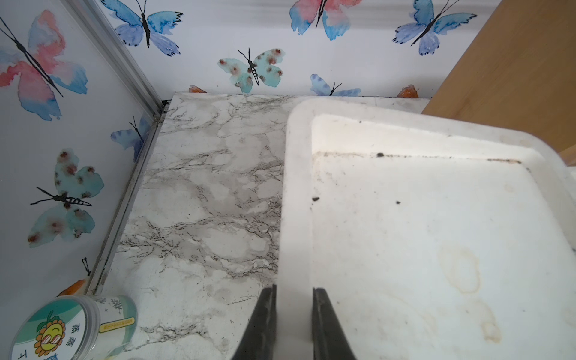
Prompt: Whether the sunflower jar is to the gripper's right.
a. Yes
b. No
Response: b

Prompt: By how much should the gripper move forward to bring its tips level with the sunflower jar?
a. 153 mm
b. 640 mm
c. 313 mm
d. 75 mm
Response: d

